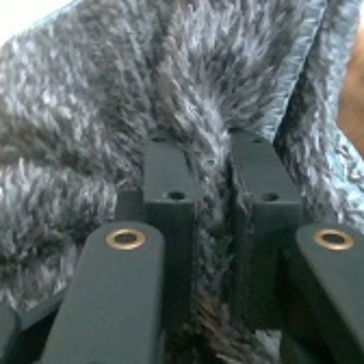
the depth at the cloth @ (x=102, y=102)?
A) 13 cm
B) 21 cm
C) 35 cm
D) 8 cm
=> A) 13 cm
Depth estimate for the fleece @ (x=200, y=100), please.
A) 11 cm
B) 21 cm
=> A) 11 cm
Find out if the surface at (x=185, y=42) is farther than 5 cm from the camera
A) Yes
B) No
=> A) Yes
The surface at (x=168, y=102) closer than the surface at (x=363, y=354)?
A) Yes
B) No
=> B) No
